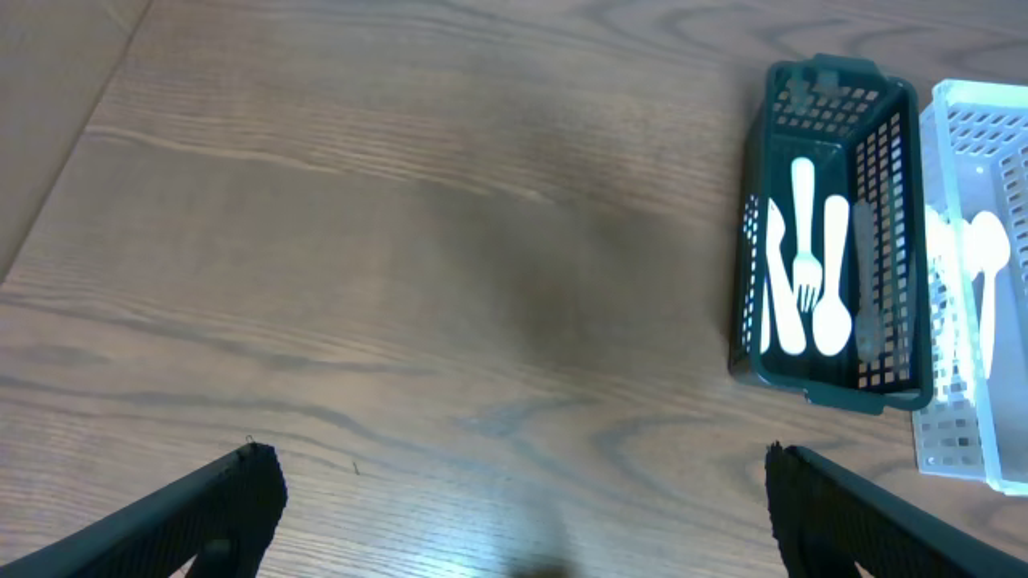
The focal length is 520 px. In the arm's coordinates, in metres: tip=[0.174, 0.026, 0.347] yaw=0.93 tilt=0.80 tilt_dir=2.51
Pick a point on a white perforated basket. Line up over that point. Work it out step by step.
White perforated basket: at (972, 423)
Spot straight below the gripper: (519, 475)
Error right in the image ~ 0.326 m
Error up in the image ~ 0.038 m
Image right, in the arm's axes = (cos(yaw), sin(yaw)) = (cos(0.93), sin(0.93)) = (0.598, 0.802)
Image up, in the arm's axes = (-sin(yaw), cos(yaw)) = (-0.802, 0.598)
Move = error right * image right + error up * image up = 0.326 * (0.598, 0.802) + 0.038 * (-0.802, 0.598) = (0.164, 0.284) m
Target = tip + move = (0.174, 0.026) + (0.164, 0.284) = (0.338, 0.310) m
Length of the move = sqrt(0.164**2 + 0.284**2) = 0.328 m
Lined up before the move (within 0.02 m)? 0.328 >= 0.02, so no
